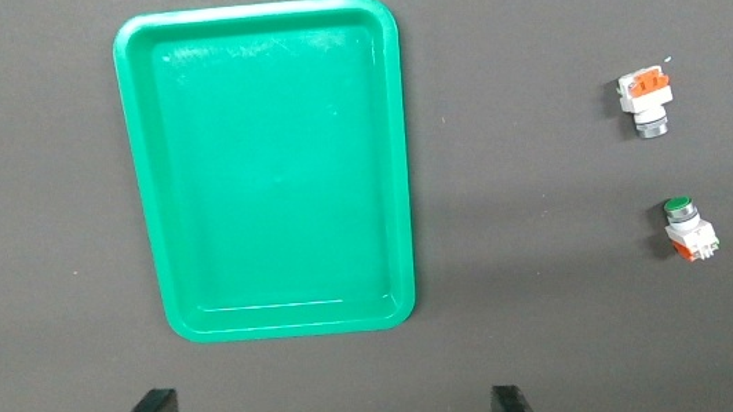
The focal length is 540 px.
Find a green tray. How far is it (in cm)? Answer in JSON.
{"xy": [258, 13], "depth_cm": 48.9}
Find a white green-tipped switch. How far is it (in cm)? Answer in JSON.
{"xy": [685, 228], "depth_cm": 53.6}
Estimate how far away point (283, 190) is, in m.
0.555
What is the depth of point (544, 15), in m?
0.510
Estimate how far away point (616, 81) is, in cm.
52.7
